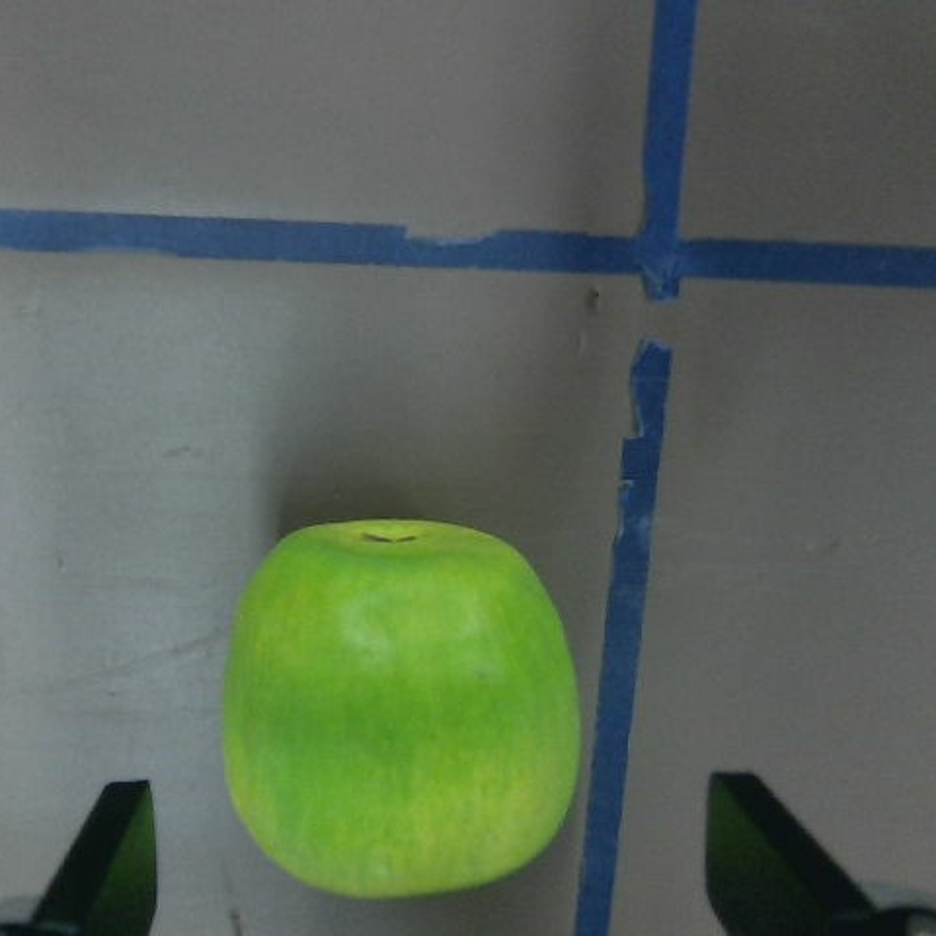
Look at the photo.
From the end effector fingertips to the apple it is 2 centimetres.
